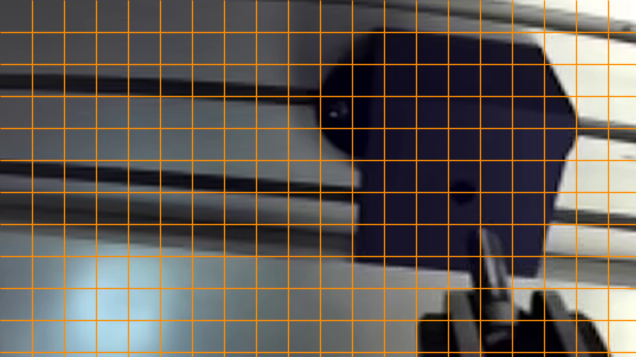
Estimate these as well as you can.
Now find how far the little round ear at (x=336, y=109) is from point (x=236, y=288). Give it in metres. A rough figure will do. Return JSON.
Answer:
{"value_m": 0.12}
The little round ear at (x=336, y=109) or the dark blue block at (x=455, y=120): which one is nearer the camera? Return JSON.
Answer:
{"value": "dark blue block"}
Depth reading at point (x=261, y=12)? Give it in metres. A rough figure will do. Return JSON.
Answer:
{"value_m": 0.32}
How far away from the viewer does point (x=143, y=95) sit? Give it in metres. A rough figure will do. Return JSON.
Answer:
{"value_m": 0.34}
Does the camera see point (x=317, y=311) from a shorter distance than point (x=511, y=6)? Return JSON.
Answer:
{"value": false}
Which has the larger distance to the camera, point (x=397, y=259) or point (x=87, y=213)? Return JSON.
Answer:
{"value": "point (x=87, y=213)"}
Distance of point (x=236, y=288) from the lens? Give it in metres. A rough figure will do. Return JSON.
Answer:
{"value_m": 0.38}
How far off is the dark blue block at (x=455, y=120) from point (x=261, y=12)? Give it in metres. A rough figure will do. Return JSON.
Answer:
{"value_m": 0.11}
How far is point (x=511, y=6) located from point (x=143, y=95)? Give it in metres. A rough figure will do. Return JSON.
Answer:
{"value_m": 0.17}
